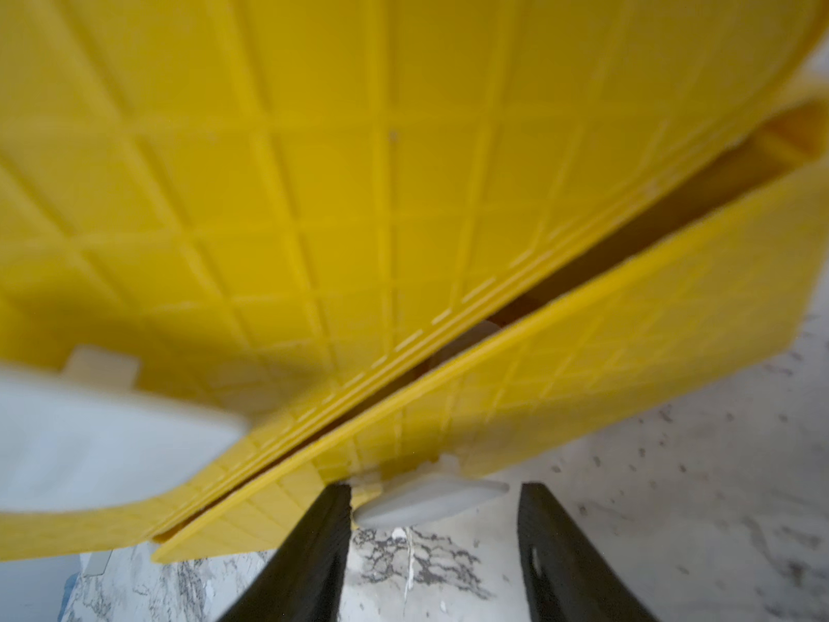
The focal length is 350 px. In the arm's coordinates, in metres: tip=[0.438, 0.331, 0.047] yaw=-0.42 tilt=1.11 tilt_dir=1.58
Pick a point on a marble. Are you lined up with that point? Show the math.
Marble: pixel (744, 497)
Going straight down, the gripper lands at: (426, 507)
Offset right in the picture ~ 0.068 m
Offset up in the picture ~ 0.003 m
Picture right, in the arm's axes = (cos(yaw), sin(yaw)) = (cos(-0.42), sin(-0.42)) = (0.913, -0.408)
Picture up, in the arm's axes = (-sin(yaw), cos(yaw)) = (0.408, 0.913)
Move = offset right * picture right + offset up * picture up = 0.068 * (0.913, -0.408) + 0.003 * (0.408, 0.913) = (0.063, -0.025) m
New position = tip + move = (0.438, 0.331) + (0.063, -0.025) = (0.501, 0.306) m
Length of the move = sqrt(0.063**2 + (-0.025)**2) = 0.068 m
Lined up (within 0.02 m)? 0.068 >= 0.02, so no
